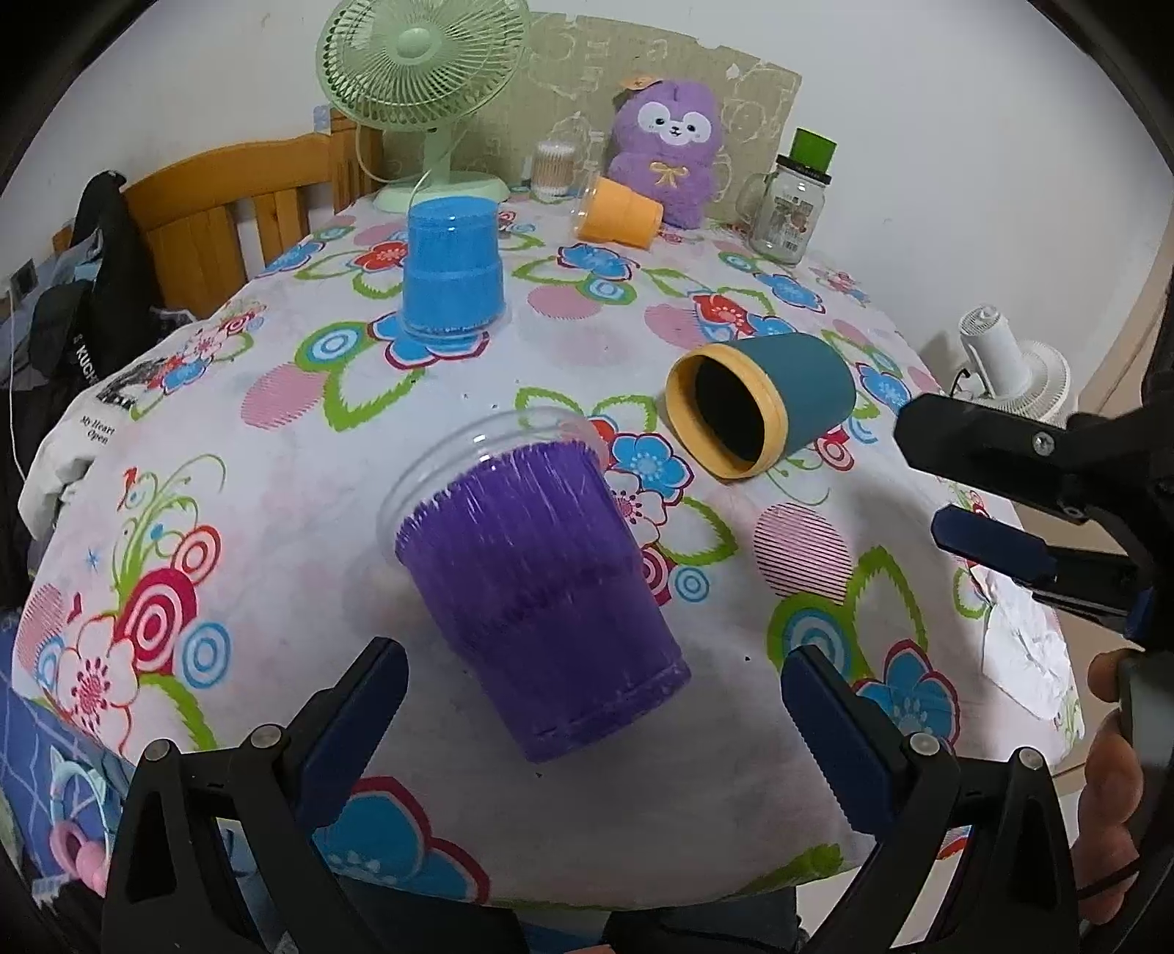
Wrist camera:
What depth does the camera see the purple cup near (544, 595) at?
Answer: 107 mm
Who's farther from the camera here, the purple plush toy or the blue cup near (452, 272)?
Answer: the purple plush toy
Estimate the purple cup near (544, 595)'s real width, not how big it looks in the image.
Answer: 58 mm
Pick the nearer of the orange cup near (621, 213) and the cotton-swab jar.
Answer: the orange cup
